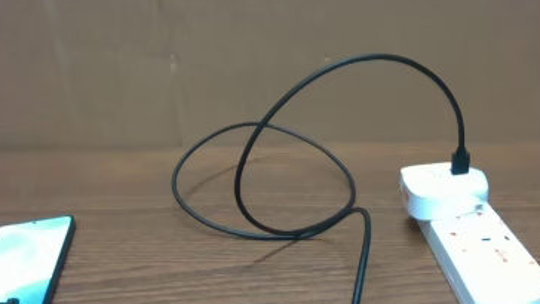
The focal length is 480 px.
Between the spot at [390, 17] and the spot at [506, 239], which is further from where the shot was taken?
The spot at [390, 17]
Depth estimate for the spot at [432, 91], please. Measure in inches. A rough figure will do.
23 in
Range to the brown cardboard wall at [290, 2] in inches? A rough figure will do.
22 in
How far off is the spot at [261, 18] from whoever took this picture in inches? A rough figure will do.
23 in
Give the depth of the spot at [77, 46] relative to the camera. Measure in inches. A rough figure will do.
24 in
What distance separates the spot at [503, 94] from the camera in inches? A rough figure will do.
23 in
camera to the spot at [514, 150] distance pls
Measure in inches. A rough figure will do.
23 in
